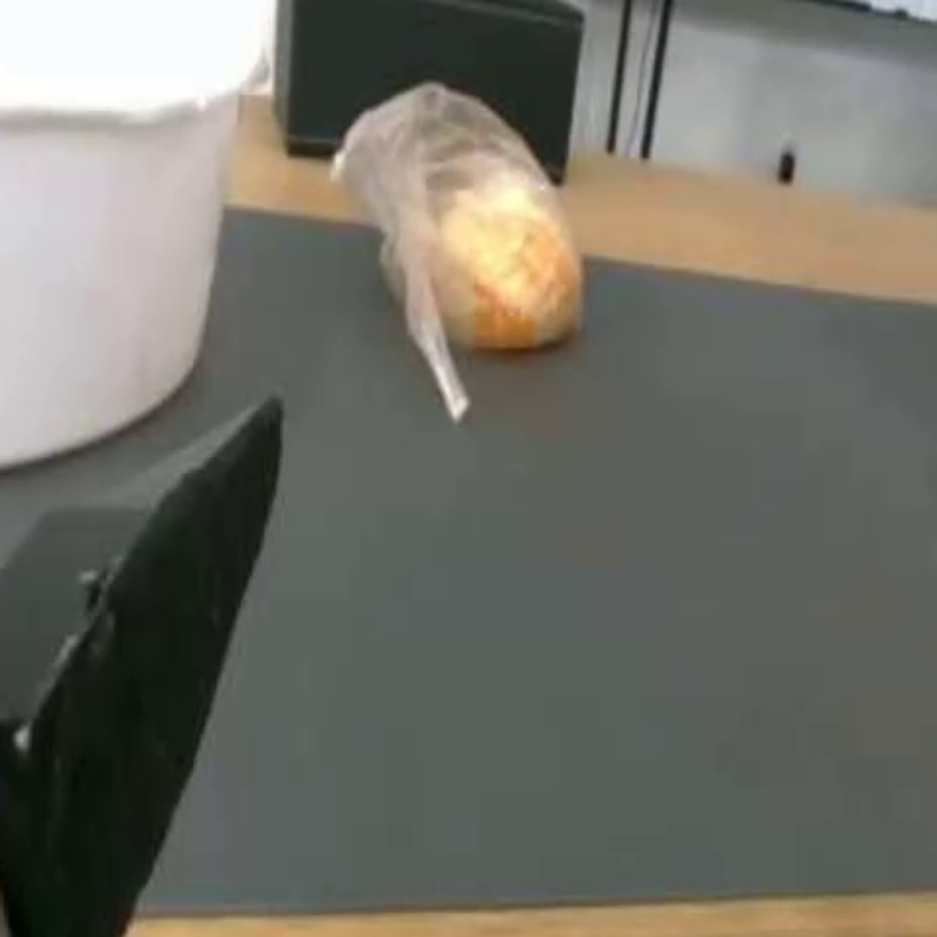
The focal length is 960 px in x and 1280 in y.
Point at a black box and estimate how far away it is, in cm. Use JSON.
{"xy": [371, 30], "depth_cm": 63.8}
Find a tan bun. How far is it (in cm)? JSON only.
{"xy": [509, 283], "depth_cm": 41.3}
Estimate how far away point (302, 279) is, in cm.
45.2
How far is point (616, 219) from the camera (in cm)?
67.3
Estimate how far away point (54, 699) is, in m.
0.078
